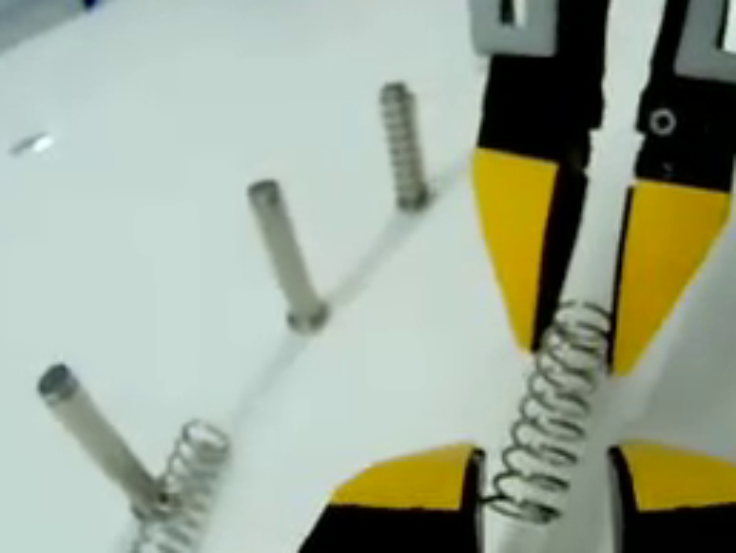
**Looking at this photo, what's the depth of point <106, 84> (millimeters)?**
Around 539 millimeters.

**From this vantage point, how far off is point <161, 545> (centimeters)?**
Around 16.3 centimeters.

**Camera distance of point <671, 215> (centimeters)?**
Around 10.8 centimeters.

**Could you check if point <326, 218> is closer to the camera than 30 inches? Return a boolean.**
True

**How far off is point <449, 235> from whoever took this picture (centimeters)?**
Around 25.2 centimeters.

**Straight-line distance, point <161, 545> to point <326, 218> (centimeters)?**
Around 16.6 centimeters.

